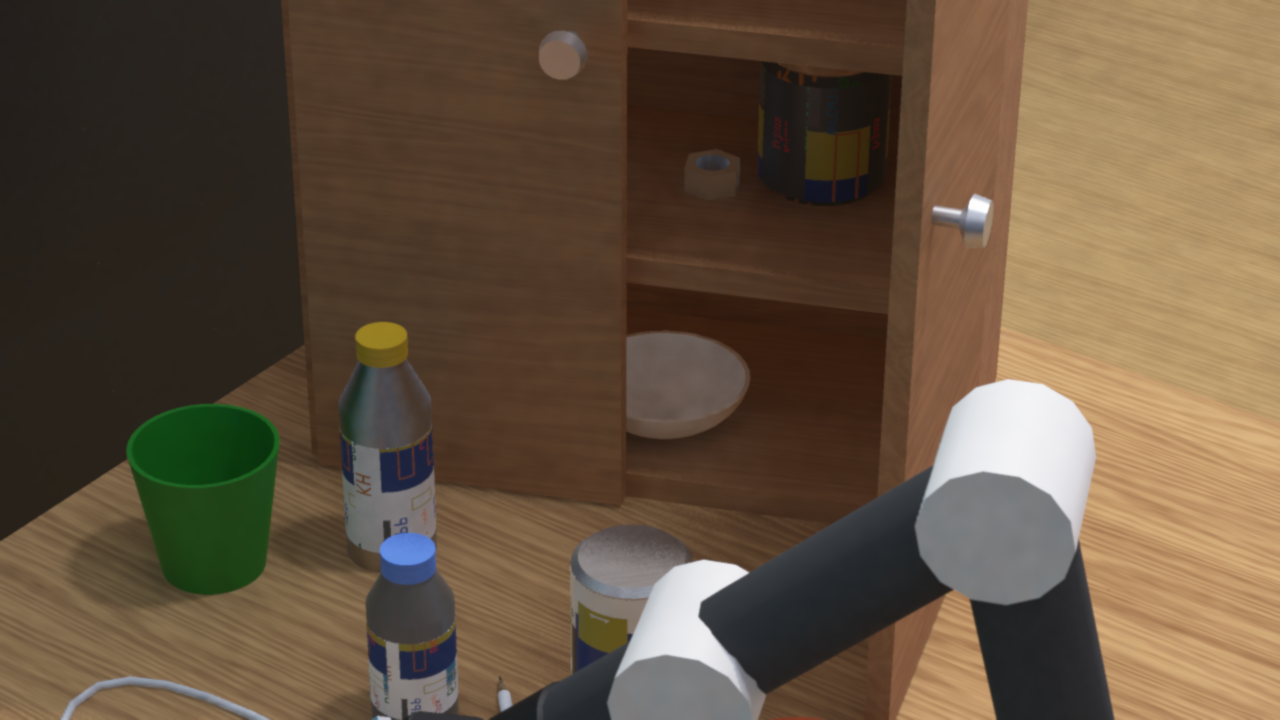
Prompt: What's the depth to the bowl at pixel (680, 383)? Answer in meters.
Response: Roughly 1.85 metres.

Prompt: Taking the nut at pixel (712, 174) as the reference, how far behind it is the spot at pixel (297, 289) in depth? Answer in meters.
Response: Roughly 0.47 metres.

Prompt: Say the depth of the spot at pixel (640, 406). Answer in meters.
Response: Roughly 1.83 metres.

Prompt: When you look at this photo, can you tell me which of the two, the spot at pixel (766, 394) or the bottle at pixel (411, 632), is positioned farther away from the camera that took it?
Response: The spot at pixel (766, 394).

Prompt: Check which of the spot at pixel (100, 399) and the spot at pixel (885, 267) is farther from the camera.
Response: The spot at pixel (100, 399).

